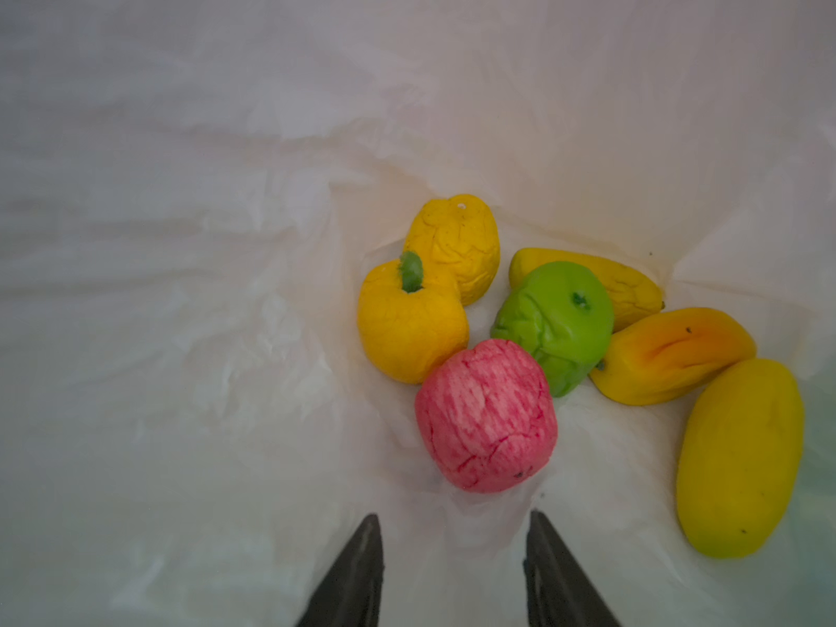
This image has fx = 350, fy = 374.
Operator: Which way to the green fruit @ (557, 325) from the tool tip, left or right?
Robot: Right
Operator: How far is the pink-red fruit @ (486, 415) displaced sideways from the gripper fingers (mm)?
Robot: Right: 12mm
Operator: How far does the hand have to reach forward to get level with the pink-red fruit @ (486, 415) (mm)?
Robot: Approx. 51mm
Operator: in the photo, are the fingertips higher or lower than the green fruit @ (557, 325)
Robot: Lower
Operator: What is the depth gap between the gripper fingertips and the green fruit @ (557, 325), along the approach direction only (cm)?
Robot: Approx. 10.1cm
